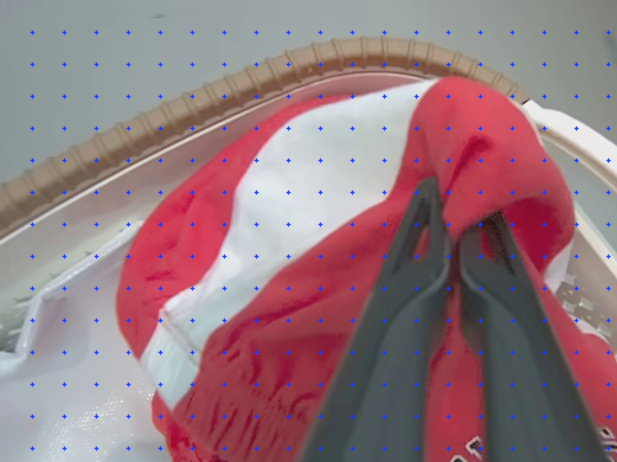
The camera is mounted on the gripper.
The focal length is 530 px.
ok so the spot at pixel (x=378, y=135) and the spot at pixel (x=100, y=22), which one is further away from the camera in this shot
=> spot at pixel (x=100, y=22)
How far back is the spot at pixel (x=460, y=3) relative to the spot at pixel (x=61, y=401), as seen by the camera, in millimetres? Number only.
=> 108
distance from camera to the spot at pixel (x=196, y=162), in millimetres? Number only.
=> 185
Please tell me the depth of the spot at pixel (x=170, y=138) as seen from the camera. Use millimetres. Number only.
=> 171
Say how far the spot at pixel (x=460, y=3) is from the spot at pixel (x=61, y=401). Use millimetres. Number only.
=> 315
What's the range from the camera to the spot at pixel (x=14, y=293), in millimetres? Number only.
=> 190
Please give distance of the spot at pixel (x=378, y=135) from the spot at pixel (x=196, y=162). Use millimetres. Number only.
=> 78
